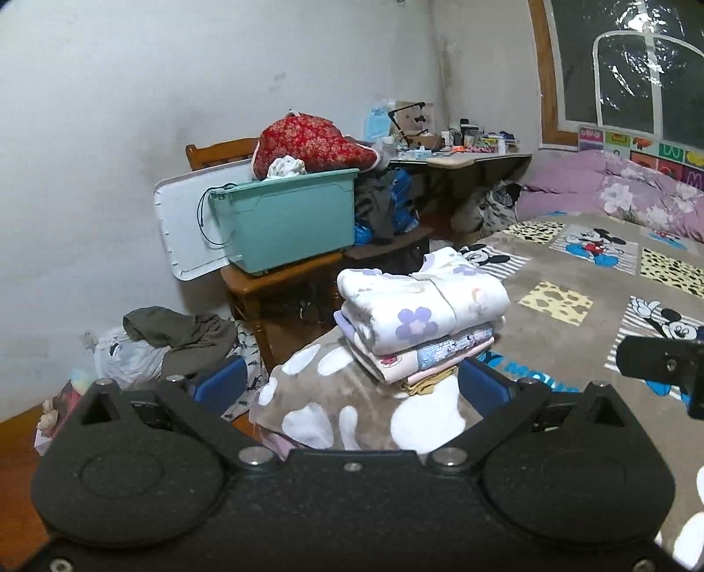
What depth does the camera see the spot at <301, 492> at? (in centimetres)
5.2 centimetres
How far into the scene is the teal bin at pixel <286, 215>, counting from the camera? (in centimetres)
103.6 centimetres
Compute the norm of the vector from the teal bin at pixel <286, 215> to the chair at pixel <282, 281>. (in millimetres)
221 millimetres
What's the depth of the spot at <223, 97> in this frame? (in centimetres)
117.6 centimetres
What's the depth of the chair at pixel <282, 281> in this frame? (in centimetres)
108.7 centimetres
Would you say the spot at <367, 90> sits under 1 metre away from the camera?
No
